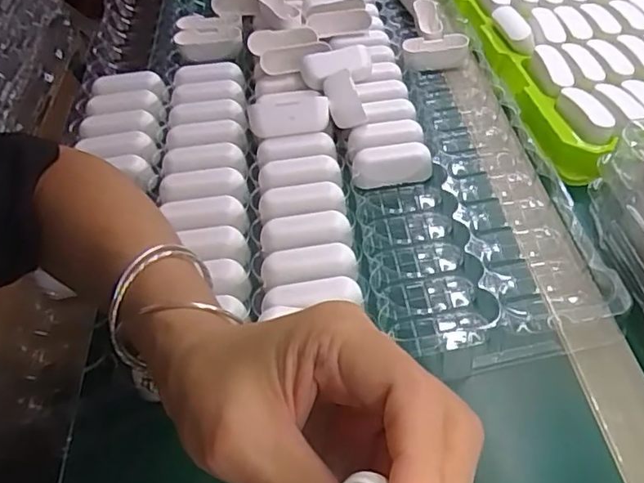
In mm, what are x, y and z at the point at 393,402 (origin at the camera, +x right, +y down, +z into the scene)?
(20, 45, 158)

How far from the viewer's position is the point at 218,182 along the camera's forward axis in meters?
0.436

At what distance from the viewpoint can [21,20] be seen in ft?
3.596

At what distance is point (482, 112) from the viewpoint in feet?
1.642

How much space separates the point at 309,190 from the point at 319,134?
0.210ft

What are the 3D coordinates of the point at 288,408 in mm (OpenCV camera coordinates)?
(-10, 54, 187)

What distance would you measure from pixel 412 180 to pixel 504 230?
8.7 centimetres

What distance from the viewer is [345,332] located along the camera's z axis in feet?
0.600

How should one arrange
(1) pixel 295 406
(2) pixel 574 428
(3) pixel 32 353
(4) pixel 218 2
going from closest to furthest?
(1) pixel 295 406 < (2) pixel 574 428 < (3) pixel 32 353 < (4) pixel 218 2

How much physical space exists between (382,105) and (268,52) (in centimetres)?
12.5

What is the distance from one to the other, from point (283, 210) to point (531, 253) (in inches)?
7.12

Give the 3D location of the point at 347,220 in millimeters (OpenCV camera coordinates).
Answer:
(19, -16, 408)

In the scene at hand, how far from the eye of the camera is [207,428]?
0.186 metres

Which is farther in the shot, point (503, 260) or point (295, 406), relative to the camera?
point (503, 260)

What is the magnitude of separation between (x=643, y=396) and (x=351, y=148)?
27.6cm

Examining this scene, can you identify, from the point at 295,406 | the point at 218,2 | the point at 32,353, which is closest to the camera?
the point at 295,406

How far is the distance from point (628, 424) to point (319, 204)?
0.246 m

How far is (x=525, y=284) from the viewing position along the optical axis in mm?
371

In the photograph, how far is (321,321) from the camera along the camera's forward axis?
19.0 cm

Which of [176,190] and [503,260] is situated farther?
[176,190]

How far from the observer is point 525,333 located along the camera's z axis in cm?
34.7

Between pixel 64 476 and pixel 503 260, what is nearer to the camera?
pixel 64 476

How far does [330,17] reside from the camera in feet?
1.845
